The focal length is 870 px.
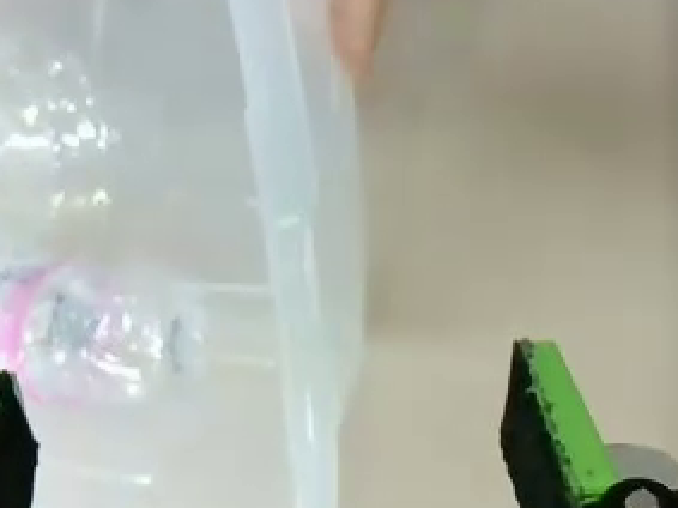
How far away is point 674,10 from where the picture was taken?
1.005 ft

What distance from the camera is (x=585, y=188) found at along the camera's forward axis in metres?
0.342

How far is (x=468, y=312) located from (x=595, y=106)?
105 millimetres

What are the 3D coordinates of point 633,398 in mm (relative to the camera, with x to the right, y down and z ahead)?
(131, 65, 369)

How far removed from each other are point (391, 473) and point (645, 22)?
239mm

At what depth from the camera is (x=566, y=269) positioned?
35.7cm

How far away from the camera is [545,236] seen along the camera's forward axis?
0.354 m

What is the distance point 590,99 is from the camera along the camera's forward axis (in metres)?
0.329

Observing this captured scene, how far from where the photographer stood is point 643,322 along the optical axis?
0.355 meters

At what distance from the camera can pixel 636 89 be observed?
0.322 m

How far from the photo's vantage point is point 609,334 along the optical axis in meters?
0.361

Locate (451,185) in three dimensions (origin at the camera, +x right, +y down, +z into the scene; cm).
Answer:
(4.7, -2.8, 35.8)

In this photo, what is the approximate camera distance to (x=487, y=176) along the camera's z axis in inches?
13.84

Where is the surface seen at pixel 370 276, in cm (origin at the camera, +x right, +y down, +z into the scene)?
(1.4, 1.0, 38.3)
